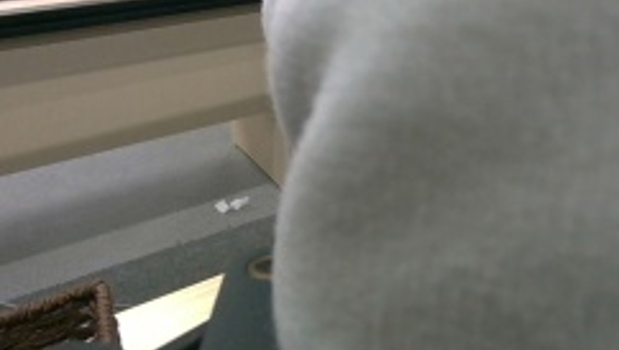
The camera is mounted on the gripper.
I need to know which of the surface at (152, 149) and the cloth located at (581, 152) is farther from the camera.
1) the surface at (152, 149)
2) the cloth located at (581, 152)
Answer:
1)
Now find how far the surface at (98, 190) is from the cloth located at (581, 152).
1) 2.27 meters
2) 4.18 meters
3) 1.24 meters
4) 0.67 meters
Answer:
1)
What depth does the camera see the surface at (241, 42) at?
1) 3.01 meters
2) 1.68 meters
3) 5.38 meters
Answer:
2)
Find the distance between the surface at (205, 238) and the camera.
1) 1.81 meters
2) 2.58 meters
3) 1.27 meters
4) 3.66 meters
Answer:
1)
Determine the additional camera distance of the surface at (223, 236) over the surface at (72, 37).
1) 0.34 meters
2) 0.61 meters
Answer:
1)
Find the distance between the surface at (98, 190) and the camera.
1) 2.17 meters
2) 1.38 meters
Answer:
1)
Find the distance between the surface at (152, 34) and the camera.
1) 1.56 meters
2) 0.80 meters
3) 3.04 meters
Answer:
1)
